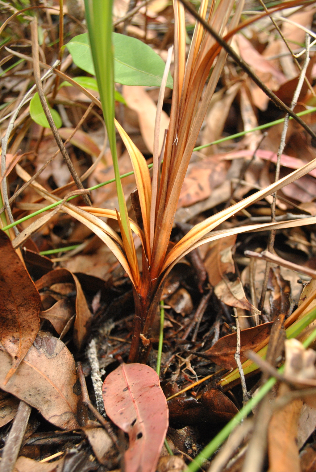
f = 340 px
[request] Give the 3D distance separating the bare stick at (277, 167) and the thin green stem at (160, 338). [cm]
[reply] about 13.1 centimeters
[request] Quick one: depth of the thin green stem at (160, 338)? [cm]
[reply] about 20.9 centimeters
